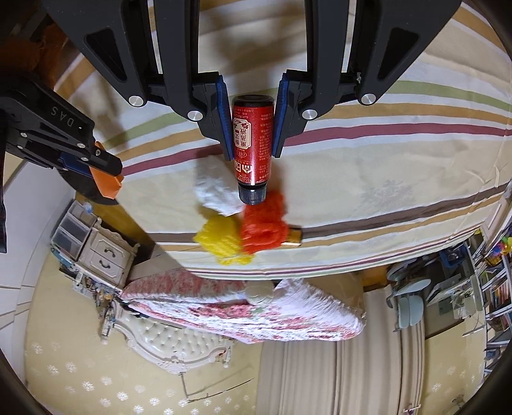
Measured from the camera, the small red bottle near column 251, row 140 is 4.0 in away.
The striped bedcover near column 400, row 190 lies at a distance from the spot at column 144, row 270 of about 66.5 in.
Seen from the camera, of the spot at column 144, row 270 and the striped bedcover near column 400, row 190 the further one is the spot at column 144, row 270.
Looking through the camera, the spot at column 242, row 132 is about 3.9 in away.
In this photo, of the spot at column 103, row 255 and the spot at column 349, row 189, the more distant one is the spot at column 103, row 255.
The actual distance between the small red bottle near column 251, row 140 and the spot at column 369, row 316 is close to 113.1 in.
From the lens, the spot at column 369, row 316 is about 76.2 in away.
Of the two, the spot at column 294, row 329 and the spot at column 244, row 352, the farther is the spot at column 244, row 352.
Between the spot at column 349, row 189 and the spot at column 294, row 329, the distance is 50.1 in.
